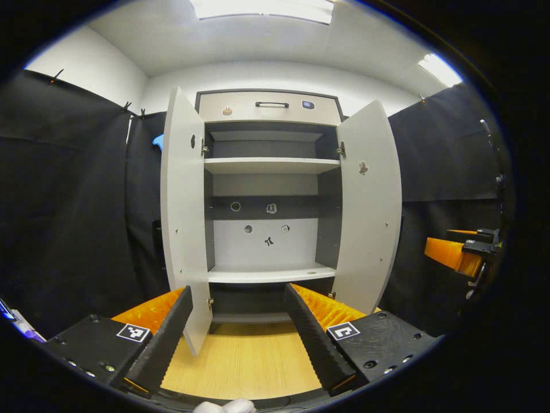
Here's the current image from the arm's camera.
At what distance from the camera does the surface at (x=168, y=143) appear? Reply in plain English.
The image puts the surface at (x=168, y=143) at a depth of 10.9 inches.
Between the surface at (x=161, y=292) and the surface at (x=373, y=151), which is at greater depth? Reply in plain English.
Of the two, the surface at (x=161, y=292) and the surface at (x=373, y=151), the farther is the surface at (x=161, y=292).
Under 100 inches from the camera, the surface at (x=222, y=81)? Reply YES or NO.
YES
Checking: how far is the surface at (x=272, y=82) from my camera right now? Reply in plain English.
In this image, the depth of the surface at (x=272, y=82) is roughly 54.6 inches.
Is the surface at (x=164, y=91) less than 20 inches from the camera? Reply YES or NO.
NO
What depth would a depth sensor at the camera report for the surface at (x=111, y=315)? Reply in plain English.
In camera coordinates, the surface at (x=111, y=315) has a depth of 19.8 inches.
